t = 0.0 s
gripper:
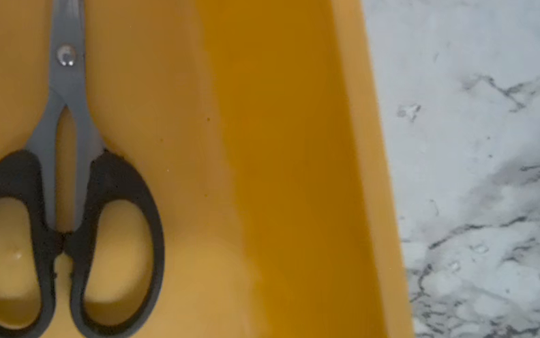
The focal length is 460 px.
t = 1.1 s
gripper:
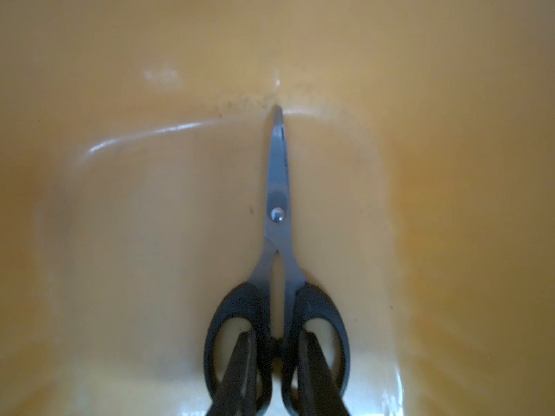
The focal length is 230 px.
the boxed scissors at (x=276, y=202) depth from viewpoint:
9.2 cm
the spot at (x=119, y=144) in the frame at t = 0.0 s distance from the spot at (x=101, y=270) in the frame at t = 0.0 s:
3.7 cm
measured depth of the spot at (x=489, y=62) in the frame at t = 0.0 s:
17.5 cm
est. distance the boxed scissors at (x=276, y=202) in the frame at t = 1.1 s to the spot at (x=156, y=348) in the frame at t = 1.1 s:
7.2 cm
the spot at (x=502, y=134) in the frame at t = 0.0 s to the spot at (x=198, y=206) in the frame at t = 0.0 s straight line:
10.6 cm
